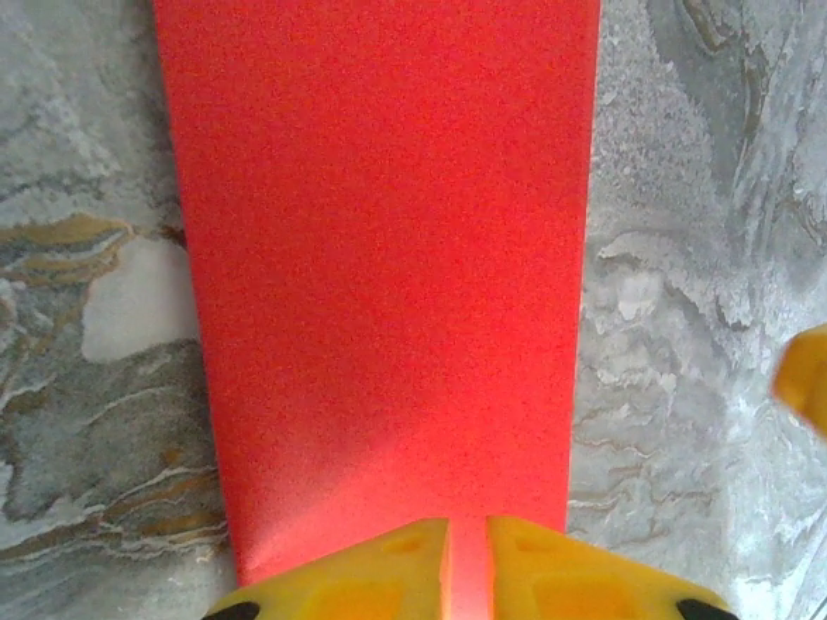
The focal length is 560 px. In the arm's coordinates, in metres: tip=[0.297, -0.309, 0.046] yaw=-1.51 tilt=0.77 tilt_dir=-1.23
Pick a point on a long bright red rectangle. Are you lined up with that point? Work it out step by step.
Long bright red rectangle: at (381, 254)
Going straight down, the gripper lands at: (385, 494)
Gap right in the image ≈ 0.000 m
Gap up in the image ≈ 0.048 m
Image right, in the arm's axes = (cos(yaw), sin(yaw)) = (cos(-1.51), sin(-1.51)) = (0.061, -0.998)
Image up, in the arm's axes = (-sin(yaw), cos(yaw)) = (0.998, 0.061)
Move = gap right × image right + gap up × image up = 0.000 × (0.061, -0.998) + 0.048 × (0.998, 0.061) = (0.048, 0.003) m
Target = tip + move = (0.297, -0.309) + (0.048, 0.003) = (0.345, -0.306) m
Distance to move = √(0.048² + 0.003²) = 0.048 m
Lined up (within 0.02 m)? 0.048 ≥ 0.02, so no
